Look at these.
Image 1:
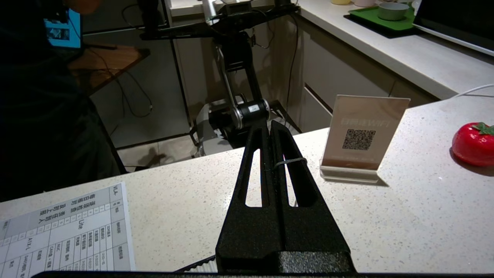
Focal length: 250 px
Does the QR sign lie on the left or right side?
Right

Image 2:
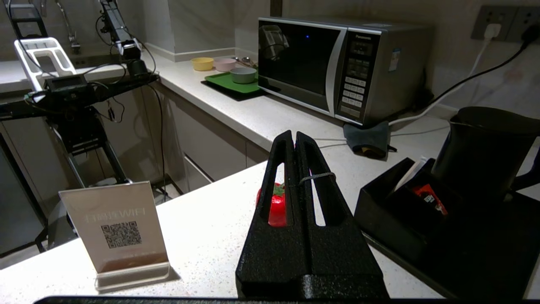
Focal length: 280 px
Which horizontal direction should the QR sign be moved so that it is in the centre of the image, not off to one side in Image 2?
Right

